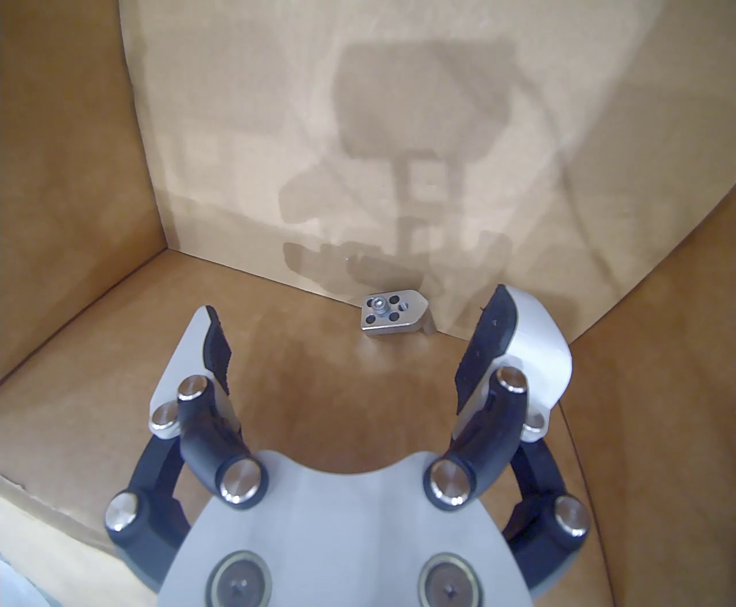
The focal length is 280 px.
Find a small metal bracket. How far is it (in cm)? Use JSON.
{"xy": [394, 310], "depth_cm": 16.9}
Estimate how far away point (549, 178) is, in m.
0.118
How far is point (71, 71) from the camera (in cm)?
10.3
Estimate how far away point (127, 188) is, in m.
0.152
